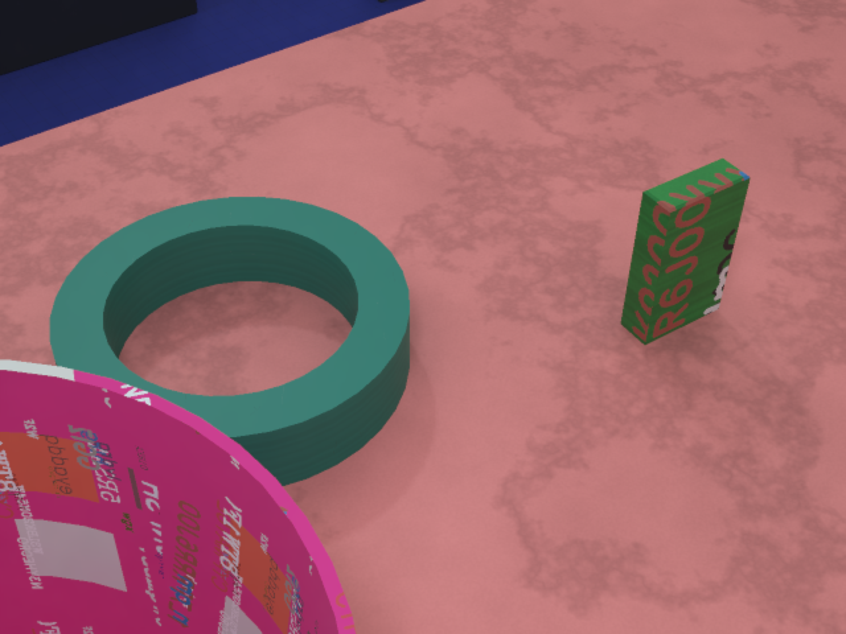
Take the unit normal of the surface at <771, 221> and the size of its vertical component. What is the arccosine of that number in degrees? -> 0 deg
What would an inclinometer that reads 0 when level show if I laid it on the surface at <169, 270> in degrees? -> 90 deg
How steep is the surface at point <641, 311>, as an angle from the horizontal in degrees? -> 90 deg
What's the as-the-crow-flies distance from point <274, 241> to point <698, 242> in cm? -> 13.5cm
